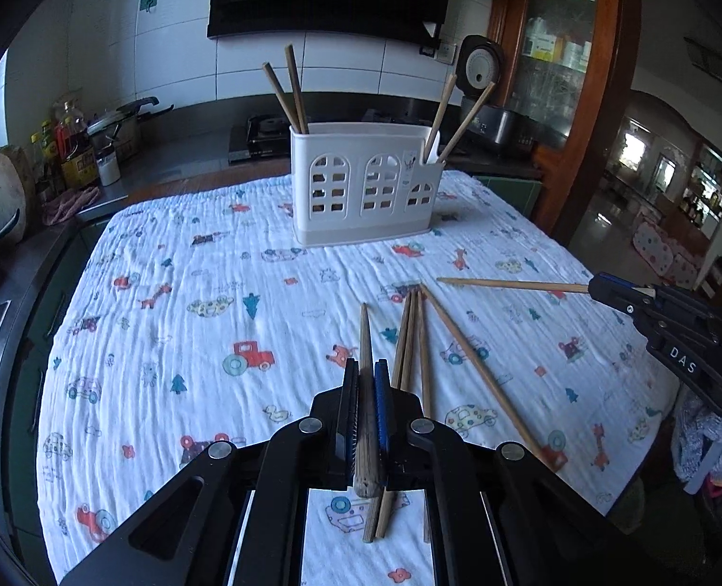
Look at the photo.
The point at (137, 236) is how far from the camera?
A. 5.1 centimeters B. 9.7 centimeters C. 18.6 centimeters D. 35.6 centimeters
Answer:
D
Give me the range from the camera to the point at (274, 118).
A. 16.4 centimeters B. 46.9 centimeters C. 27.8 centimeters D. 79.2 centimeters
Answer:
D
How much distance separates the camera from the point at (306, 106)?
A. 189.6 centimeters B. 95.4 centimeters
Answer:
B
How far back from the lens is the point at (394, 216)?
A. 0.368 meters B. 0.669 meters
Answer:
A
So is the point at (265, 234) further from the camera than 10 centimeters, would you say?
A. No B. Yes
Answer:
B
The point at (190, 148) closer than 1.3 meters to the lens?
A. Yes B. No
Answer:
A
